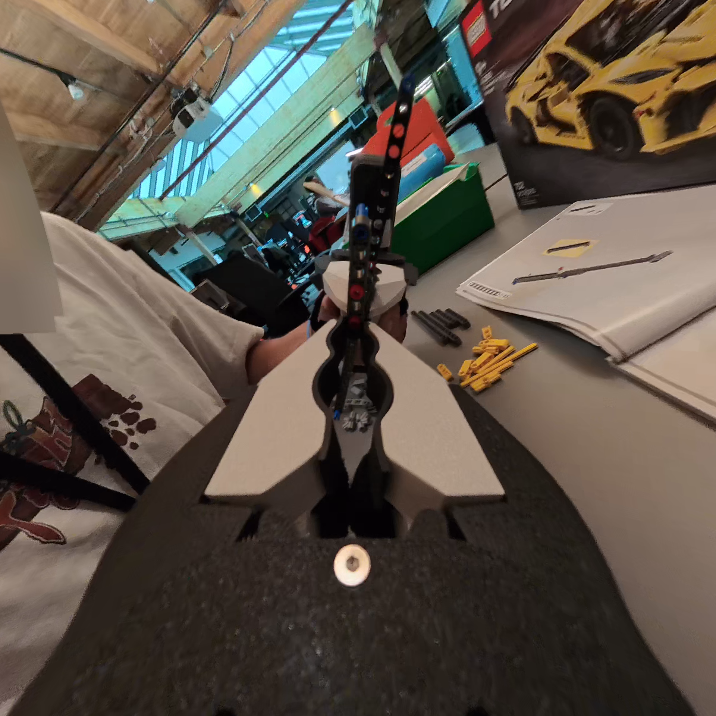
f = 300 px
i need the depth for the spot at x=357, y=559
52 mm
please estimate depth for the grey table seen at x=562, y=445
189 mm
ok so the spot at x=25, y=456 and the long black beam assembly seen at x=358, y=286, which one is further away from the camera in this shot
The spot at x=25, y=456
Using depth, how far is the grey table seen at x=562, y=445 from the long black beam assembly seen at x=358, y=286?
166 mm
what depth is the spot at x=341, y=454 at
313 mm
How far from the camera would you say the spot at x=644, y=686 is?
41 mm
